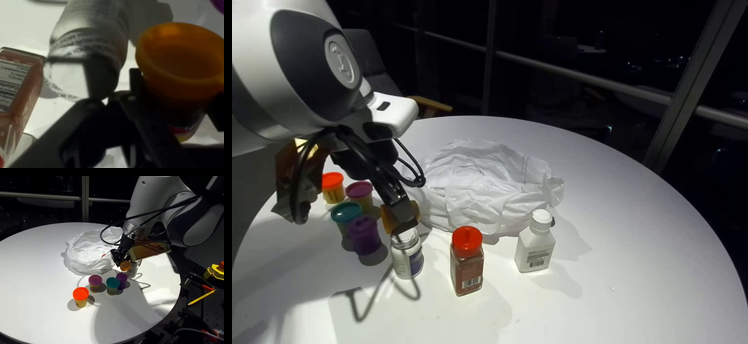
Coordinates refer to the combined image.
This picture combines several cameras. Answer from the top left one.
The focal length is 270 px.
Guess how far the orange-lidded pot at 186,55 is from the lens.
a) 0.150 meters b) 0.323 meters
a
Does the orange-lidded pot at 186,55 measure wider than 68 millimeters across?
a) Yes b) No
b
